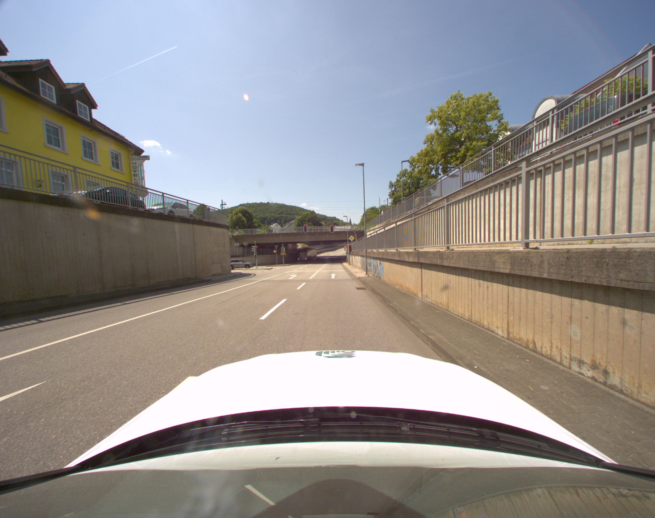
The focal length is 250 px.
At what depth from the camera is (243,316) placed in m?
6.45

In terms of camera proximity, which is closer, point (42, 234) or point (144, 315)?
point (144, 315)

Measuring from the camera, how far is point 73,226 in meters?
9.40

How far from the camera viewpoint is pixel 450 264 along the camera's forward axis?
5442 millimetres

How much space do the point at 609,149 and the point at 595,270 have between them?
116 centimetres

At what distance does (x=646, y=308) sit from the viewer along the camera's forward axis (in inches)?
83.1

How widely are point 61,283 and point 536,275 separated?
13711 millimetres

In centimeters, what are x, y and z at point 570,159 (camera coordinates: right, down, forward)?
(274, -111, 282)

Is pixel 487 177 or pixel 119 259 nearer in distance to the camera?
pixel 487 177

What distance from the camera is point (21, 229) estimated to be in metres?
7.79

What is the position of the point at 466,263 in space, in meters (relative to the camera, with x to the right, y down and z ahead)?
(2.63, 0.11, 4.81)

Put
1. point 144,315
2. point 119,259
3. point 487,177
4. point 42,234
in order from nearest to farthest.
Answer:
point 487,177 → point 144,315 → point 42,234 → point 119,259

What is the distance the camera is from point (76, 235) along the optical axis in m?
9.49

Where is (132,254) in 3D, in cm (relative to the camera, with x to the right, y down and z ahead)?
(-982, -17, 1206)

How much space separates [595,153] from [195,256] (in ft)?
64.5

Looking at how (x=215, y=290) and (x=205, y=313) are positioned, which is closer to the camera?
(x=205, y=313)

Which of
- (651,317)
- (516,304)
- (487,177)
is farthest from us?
(487,177)

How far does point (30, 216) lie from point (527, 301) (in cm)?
1358

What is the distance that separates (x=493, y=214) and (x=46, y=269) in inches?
525

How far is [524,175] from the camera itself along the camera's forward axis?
3.46m

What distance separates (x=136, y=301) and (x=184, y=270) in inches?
288

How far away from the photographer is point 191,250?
56.2ft

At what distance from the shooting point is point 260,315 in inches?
258
